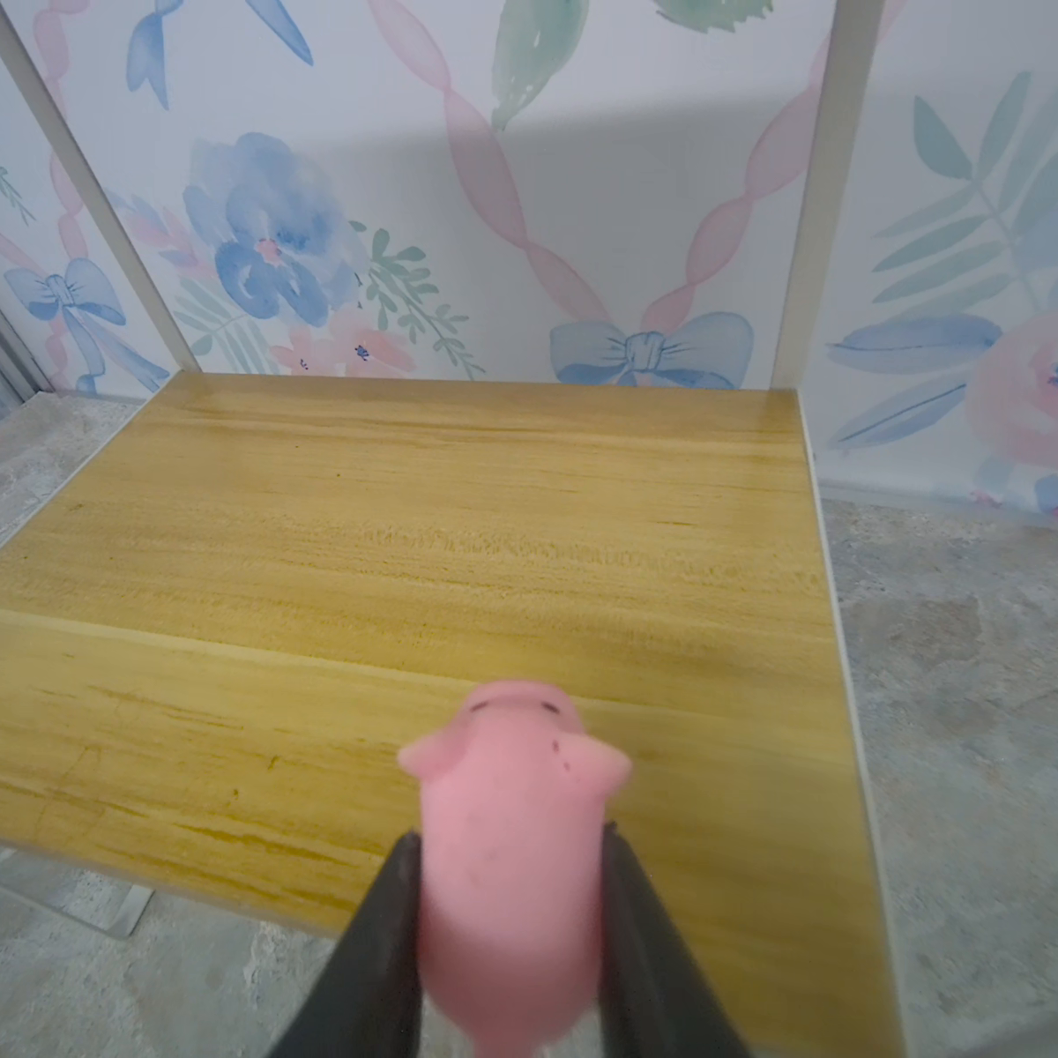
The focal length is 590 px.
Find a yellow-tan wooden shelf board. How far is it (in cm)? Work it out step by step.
Location: (317, 553)
Endpoints: (337, 929), (480, 384)
Span in the image = √((480 - 337)² + (929 - 384)²) = 563 px
Real span ≈ 18.9 cm
Depth = focal length · real span / span in the image = 590 · 18.9 / 563 = 19.8 cm
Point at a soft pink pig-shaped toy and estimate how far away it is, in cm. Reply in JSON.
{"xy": [517, 777], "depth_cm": 8.4}
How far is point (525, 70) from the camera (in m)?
0.342
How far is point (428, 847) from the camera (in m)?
0.085
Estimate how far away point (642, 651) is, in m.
0.164
